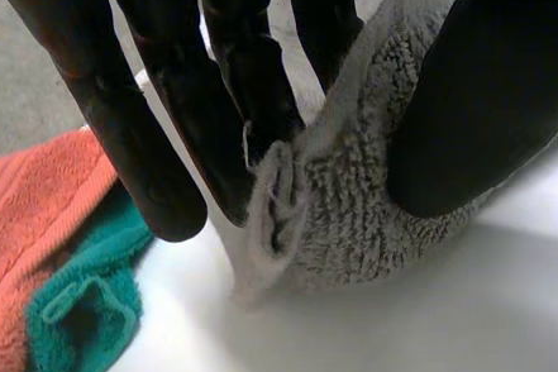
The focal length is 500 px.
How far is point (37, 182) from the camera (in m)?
0.24
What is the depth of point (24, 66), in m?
0.53
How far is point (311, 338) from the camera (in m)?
0.14
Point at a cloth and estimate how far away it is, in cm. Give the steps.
Position in the image: (85, 310)
Opposite edges: (47, 283), (128, 342)
Size in pixels = √((128 − 47)² + (342 − 283)²) = 100 px
Real size ≈ 4.0 cm
Distance from the camera = focal length × real size ÷ size in pixels = 500 × 4.0 ÷ 100 = 20.0 cm
